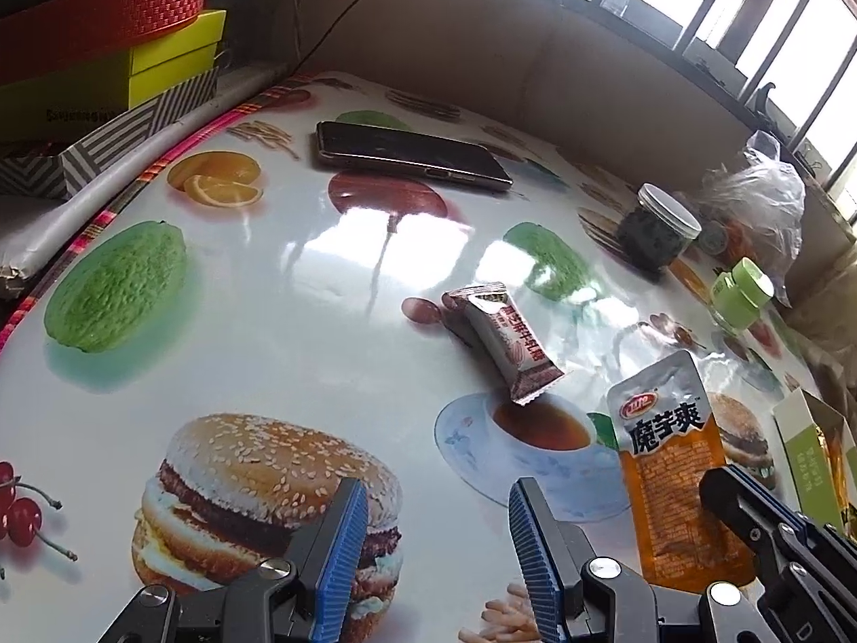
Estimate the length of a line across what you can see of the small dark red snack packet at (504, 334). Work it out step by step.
True size ≈ 2.4 cm
Endpoints: (485, 348), (525, 320)
Apparent size = √((525 - 485)² + (348 - 320)²) = 49 px
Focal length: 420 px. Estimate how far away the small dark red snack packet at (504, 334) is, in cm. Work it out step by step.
Distance from the camera = focal length × true size / apparent size = 420 × 2.4 / 49 = 20.6 cm
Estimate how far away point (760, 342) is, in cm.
37.1
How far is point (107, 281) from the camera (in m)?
0.153
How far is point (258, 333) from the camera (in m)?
0.169
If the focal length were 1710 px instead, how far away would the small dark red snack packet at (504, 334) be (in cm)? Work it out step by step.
Distance from the camera = focal length × true size / apparent size = 1710 × 2.4 / 49 = 83.8 cm
